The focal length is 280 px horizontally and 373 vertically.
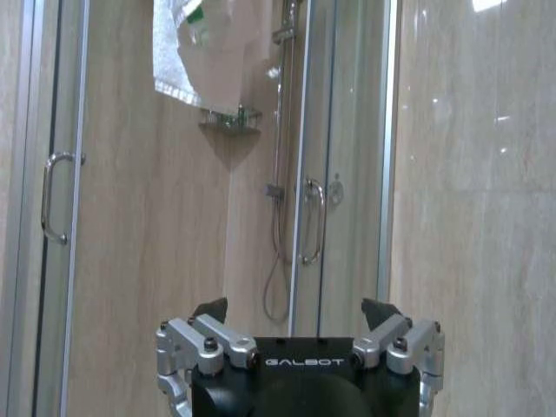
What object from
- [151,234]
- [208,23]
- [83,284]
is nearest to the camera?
[208,23]

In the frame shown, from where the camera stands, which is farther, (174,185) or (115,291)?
(174,185)

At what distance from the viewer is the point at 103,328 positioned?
109.9cm

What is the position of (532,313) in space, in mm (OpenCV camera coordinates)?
(646, 197, 729)

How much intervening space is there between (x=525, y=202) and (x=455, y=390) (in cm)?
43.9

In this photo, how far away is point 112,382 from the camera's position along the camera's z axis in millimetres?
1128

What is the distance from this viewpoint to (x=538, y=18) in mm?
749

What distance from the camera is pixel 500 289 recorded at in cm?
77.1

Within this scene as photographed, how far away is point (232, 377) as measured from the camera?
11.9 cm

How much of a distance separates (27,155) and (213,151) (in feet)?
2.396

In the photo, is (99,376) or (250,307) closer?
(99,376)

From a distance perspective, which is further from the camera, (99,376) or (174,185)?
(174,185)

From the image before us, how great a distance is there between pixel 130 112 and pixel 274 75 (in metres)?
0.639

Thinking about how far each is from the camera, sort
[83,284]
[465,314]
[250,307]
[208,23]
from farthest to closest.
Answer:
[250,307] → [83,284] → [465,314] → [208,23]

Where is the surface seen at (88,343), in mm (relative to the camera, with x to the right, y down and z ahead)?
(-729, 373, 1057)

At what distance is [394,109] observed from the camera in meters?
0.912

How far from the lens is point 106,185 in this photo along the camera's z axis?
3.581ft

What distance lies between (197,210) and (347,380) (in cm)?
135.6

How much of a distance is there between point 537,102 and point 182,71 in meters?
0.888

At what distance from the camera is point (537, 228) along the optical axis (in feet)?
2.397

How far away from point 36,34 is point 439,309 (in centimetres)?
141.8

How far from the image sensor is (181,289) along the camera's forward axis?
1.344m

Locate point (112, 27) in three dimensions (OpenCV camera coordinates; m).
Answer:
(-0.656, -0.535, 1.092)
